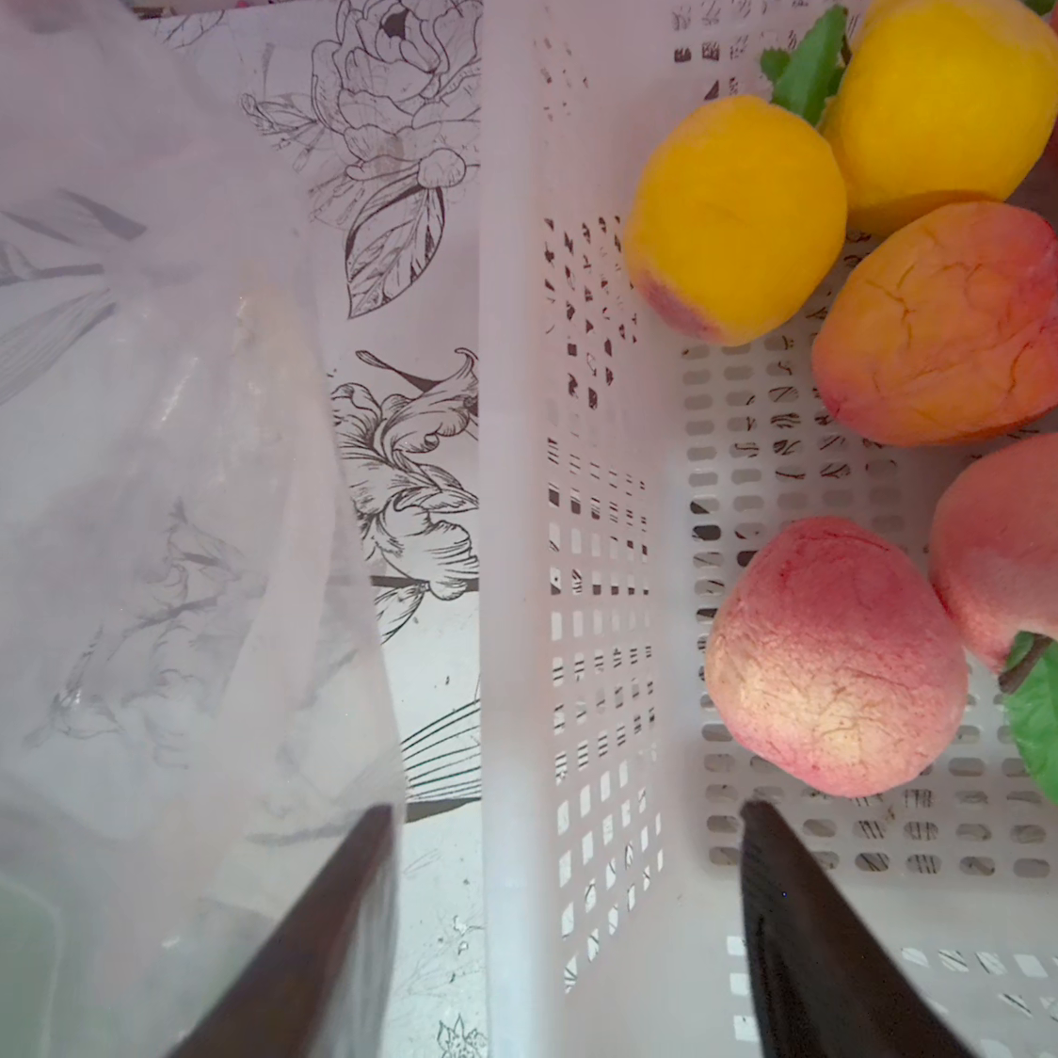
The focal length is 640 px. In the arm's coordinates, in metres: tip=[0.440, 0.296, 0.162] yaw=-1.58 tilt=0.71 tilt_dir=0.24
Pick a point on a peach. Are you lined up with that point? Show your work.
Peach: at (833, 655)
Spot straight below the gripper: (645, 736)
Gap right in the image: about 0.053 m
Gap up in the image: about 0.024 m
Image right, in the arm's axes = (cos(yaw), sin(yaw)) = (cos(-1.58), sin(-1.58)) = (-0.009, -1.000)
Image up, in the arm's axes = (-sin(yaw), cos(yaw)) = (1.000, -0.009)
Move = gap right * image right + gap up * image up = 0.053 * (-0.009, -1.000) + 0.024 * (1.000, -0.009) = (0.024, -0.053) m
New position = tip + move = (0.440, 0.296) + (0.024, -0.053) = (0.464, 0.243) m
Length of the move = sqrt(0.024^2 + (-0.053)^2) = 0.058 m
Lined up (within 0.02 m)? 0.058 >= 0.02, so no
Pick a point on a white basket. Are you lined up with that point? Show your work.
White basket: at (657, 448)
Spot straight below the gripper: (645, 736)
Gap right in the image: about 0.004 m
Gap up in the image: about 0.094 m
Image right, in the arm's axes = (cos(yaw), sin(yaw)) = (cos(-1.58), sin(-1.58)) = (-0.009, -1.000)
Image up, in the arm's axes = (-sin(yaw), cos(yaw)) = (1.000, -0.009)
Move = gap right * image right + gap up * image up = 0.004 * (-0.009, -1.000) + 0.094 * (1.000, -0.009) = (0.094, -0.005) m
New position = tip + move = (0.440, 0.296) + (0.094, -0.005) = (0.534, 0.291) m
Length of the move = sqrt(0.094^2 + (-0.005)^2) = 0.094 m
Lined up (within 0.02 m)? 0.094 >= 0.02, so no
